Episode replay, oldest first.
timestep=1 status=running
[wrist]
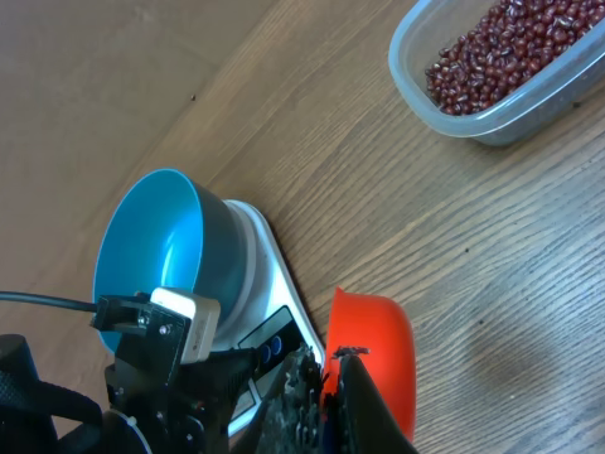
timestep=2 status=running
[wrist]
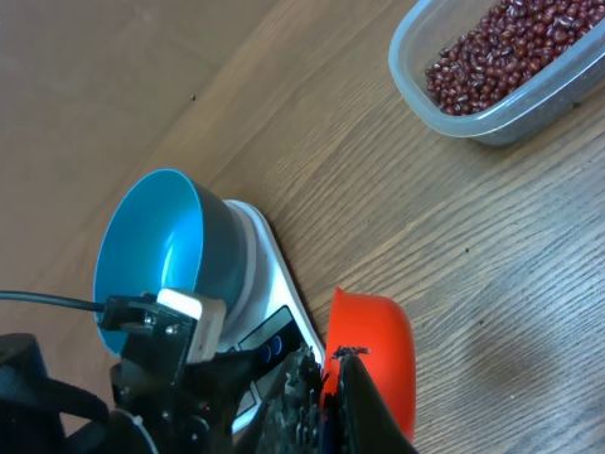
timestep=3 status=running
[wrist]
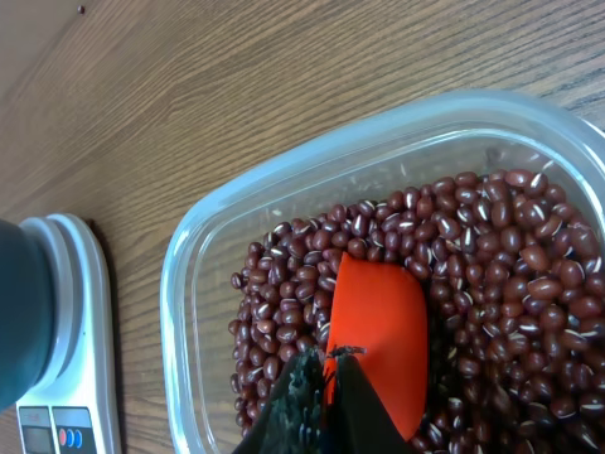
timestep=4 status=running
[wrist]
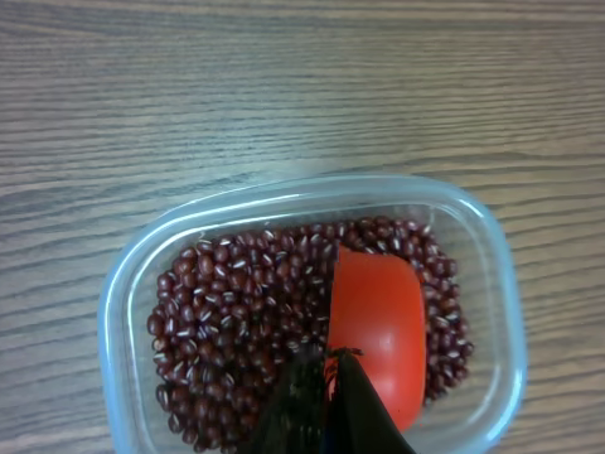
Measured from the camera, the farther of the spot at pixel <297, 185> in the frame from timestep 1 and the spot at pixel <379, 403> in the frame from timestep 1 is the spot at pixel <297, 185> in the frame from timestep 1.
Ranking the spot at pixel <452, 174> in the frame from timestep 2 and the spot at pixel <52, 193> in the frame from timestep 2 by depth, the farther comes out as the spot at pixel <52, 193> in the frame from timestep 2.
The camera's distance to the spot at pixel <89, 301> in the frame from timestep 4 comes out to 21 centimetres.
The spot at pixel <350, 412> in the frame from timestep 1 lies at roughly 7 centimetres from the camera.
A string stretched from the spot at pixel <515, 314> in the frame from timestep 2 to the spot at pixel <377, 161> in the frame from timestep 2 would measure 17 centimetres.
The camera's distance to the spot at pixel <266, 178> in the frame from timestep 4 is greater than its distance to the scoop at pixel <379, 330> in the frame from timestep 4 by 11 centimetres.
